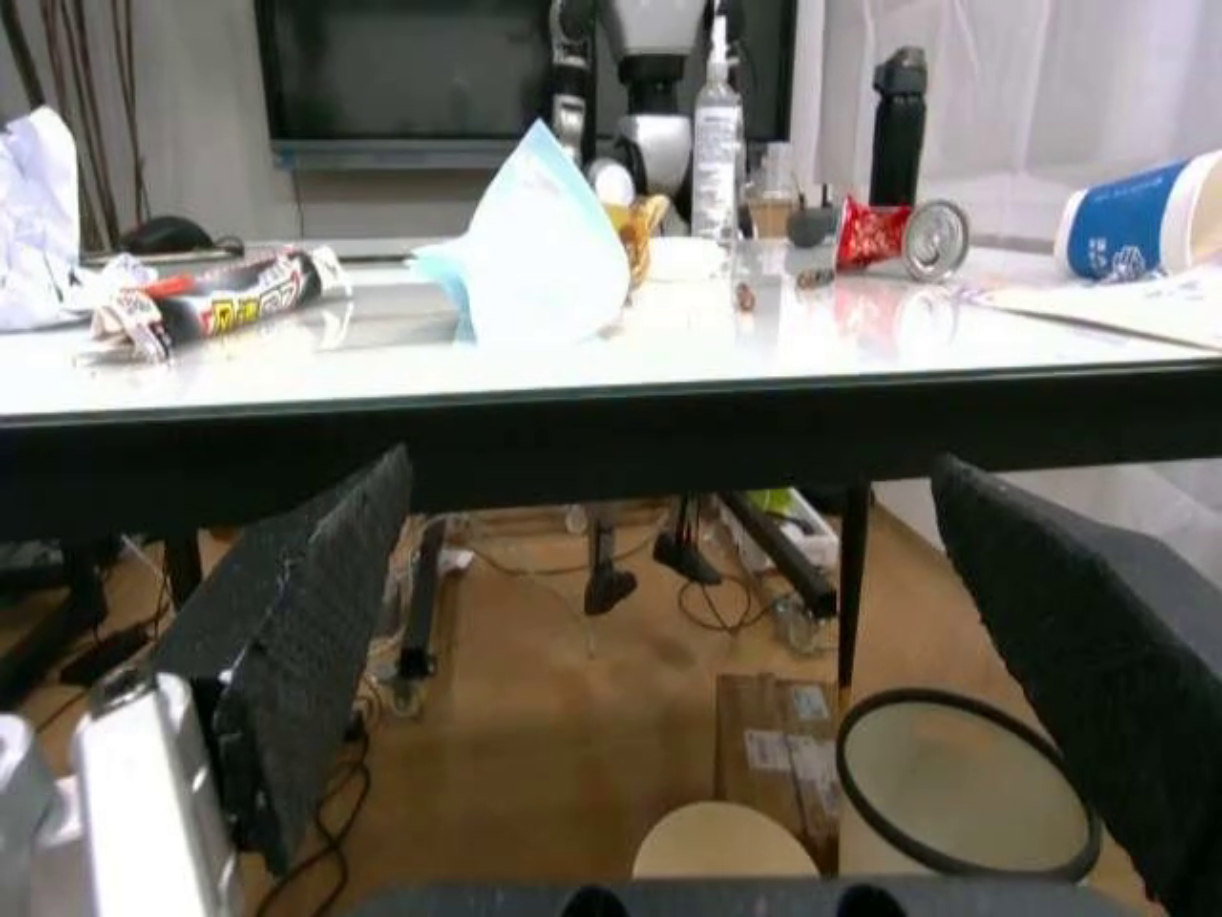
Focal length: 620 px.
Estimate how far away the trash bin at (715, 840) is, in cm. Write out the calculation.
Real size ≈ 19.7 cm
Endpoints: (644, 840), (797, 840)
Size in the image = 797 − 644 = 153 px
Distance from the camera = focal length × real size / size in the image = 620 × 19.7 / 153 = 79.8 cm
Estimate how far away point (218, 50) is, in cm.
227.0
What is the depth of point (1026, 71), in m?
1.498
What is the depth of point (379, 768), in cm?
125.7
